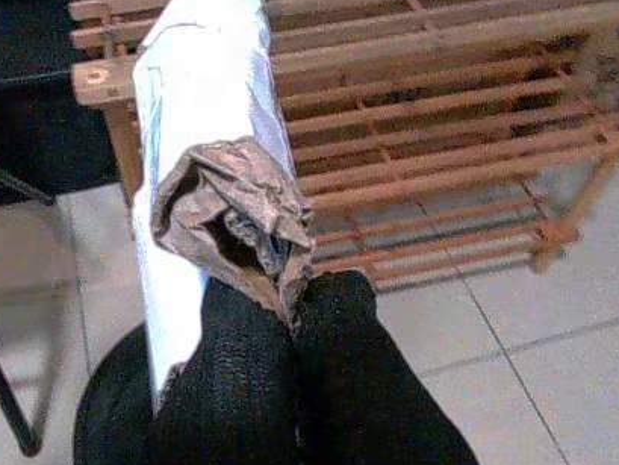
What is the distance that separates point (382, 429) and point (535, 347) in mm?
826

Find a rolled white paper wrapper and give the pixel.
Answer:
(200,118)

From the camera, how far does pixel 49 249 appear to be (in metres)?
0.884

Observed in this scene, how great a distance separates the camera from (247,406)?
0.063 metres

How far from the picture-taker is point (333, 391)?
0.218 feet

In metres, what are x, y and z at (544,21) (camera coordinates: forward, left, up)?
(0.520, -0.190, 0.171)

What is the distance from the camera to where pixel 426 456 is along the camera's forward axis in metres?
0.061

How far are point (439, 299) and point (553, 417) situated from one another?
201 mm

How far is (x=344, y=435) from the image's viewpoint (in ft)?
0.206

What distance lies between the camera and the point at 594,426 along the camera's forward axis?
770 mm

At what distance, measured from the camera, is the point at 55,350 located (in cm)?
79.1

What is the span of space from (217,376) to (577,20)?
0.547m

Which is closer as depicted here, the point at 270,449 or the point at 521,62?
the point at 270,449

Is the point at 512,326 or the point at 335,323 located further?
the point at 512,326

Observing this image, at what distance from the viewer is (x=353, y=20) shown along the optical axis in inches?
19.96

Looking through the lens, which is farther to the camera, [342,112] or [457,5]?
[342,112]

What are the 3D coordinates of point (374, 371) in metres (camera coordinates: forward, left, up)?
(0.068, -0.007, -0.016)
